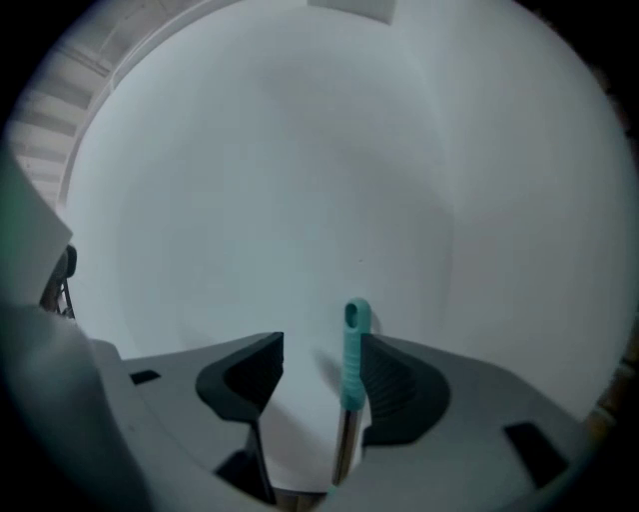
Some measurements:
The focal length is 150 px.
(1) From this vantage point, how far off is pixel column 256, row 305 in meters? Reply in plain English.
Solution: Roughly 0.13 metres.
(2) I'm checking: pixel column 387, row 205 further than 0.047 metres from the camera? True or false?
Solution: true
(3) From where this photo was taken, how far away is pixel column 290, row 190 in meters? Reply in plain English.
Solution: Roughly 0.13 metres.
(4) how far away is pixel column 302, row 328 from the camera in this shot
Report lengths in meters. Reply in plain English.
Solution: Roughly 0.13 metres.
(5) Can you tell if pixel column 381, row 308 is more than 0.19 metres away from the camera? True or false?
Solution: false
